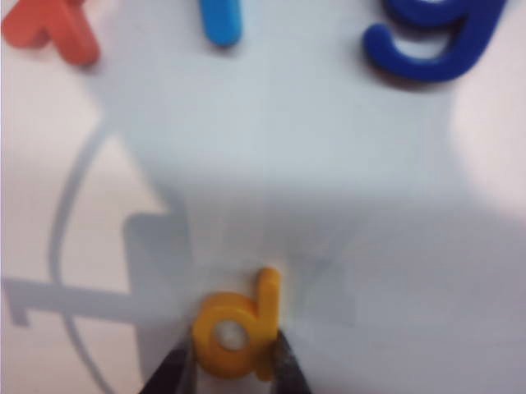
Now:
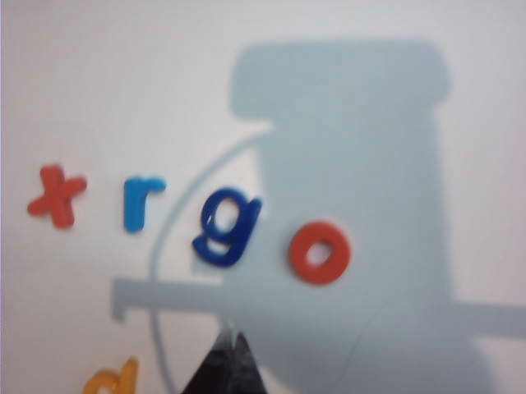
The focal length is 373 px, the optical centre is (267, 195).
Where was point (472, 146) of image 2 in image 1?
out of view
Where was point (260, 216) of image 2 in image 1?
out of view
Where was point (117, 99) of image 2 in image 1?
out of view
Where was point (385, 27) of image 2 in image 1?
out of view
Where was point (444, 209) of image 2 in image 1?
out of view
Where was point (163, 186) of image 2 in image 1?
out of view
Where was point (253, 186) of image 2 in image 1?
out of view
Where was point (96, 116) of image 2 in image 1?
out of view
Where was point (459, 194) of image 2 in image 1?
out of view
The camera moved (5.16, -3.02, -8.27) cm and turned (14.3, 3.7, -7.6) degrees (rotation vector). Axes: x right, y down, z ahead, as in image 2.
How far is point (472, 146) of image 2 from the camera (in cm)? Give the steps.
Same point in image 1: out of view, so can't triangulate
Depth ≈ 14.3 cm
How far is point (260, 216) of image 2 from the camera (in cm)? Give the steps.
Same point in image 1: out of view, so can't triangulate
Depth ≈ 15.6 cm
